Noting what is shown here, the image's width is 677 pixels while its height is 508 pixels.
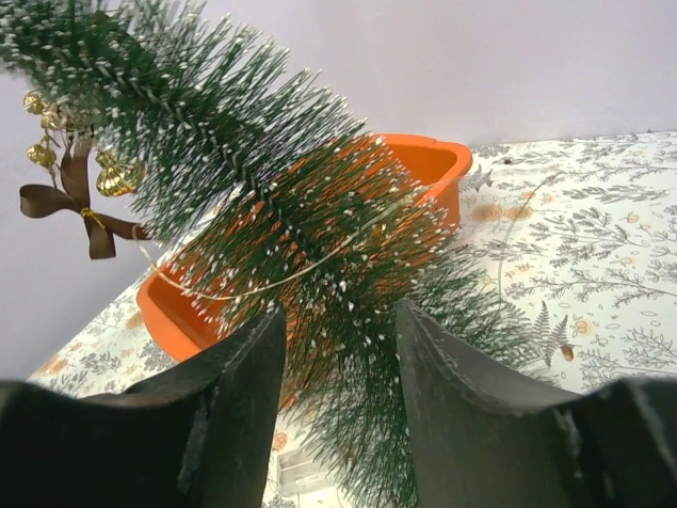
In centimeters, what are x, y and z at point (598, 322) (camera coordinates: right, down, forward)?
(23.6, 6.2, 37.2)

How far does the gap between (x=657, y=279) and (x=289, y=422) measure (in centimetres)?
37.7

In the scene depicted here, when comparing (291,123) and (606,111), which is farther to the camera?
(606,111)

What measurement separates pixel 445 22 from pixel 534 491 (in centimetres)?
65.7

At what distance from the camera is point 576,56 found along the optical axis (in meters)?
0.532

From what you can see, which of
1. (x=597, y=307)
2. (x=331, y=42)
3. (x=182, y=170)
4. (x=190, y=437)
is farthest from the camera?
(x=331, y=42)

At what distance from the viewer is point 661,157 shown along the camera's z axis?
504mm

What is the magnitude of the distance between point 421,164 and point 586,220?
204 mm

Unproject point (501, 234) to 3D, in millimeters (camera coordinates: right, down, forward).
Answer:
(200, -24, 508)

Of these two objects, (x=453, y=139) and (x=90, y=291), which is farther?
(x=90, y=291)

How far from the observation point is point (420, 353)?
0.102 meters

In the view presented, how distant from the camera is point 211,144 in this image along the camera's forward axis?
0.128 metres

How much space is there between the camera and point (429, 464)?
9.3cm

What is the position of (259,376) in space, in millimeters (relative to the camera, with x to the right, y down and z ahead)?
(-20, 31, 105)

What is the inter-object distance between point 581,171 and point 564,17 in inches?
7.50

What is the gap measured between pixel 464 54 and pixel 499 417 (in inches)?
25.79

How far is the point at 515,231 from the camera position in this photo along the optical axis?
1.654 feet

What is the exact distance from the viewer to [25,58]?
0.124 meters

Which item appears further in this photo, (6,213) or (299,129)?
(6,213)

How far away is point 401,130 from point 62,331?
729 mm

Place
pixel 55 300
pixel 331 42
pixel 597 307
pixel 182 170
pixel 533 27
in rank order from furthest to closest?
pixel 55 300 → pixel 331 42 → pixel 533 27 → pixel 597 307 → pixel 182 170

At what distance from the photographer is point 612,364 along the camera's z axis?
13.34 inches

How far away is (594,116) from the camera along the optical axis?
57.2cm
